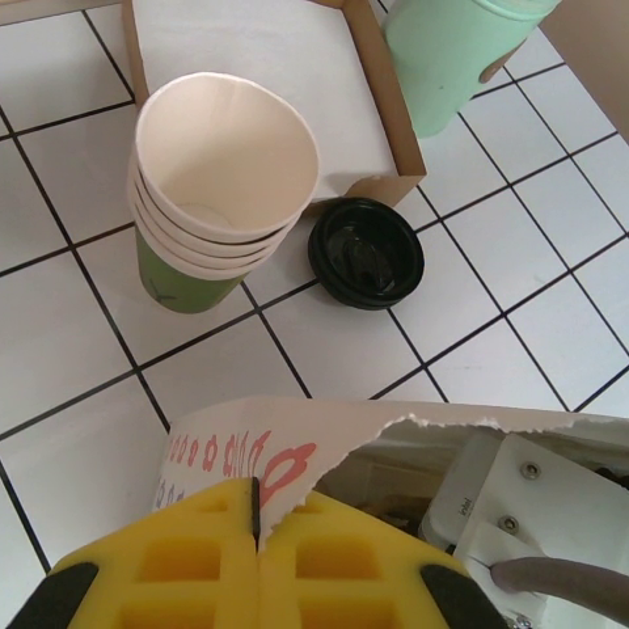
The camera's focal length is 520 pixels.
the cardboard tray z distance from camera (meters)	0.435
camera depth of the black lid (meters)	0.411
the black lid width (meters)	0.089
